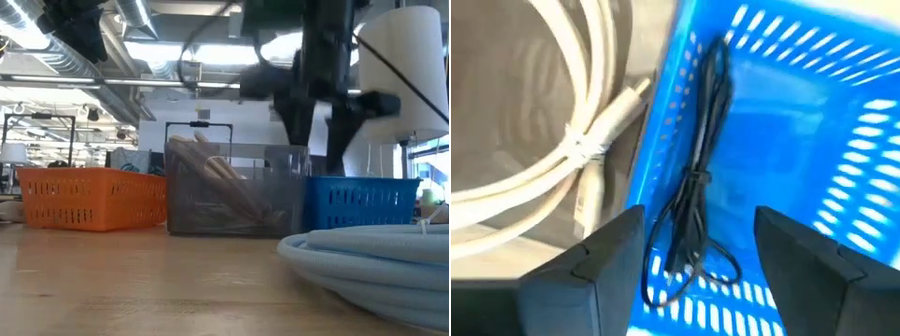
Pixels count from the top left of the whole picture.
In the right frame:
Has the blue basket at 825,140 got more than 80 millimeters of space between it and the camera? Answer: Yep.
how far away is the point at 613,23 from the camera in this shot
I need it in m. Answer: 0.159 meters.
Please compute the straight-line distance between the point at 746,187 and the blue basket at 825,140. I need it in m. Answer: 0.052 meters.
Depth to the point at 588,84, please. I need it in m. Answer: 0.158 meters.
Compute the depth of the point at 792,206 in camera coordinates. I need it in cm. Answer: 18.4 centimeters.
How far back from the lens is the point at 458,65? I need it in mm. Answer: 173 millimeters.
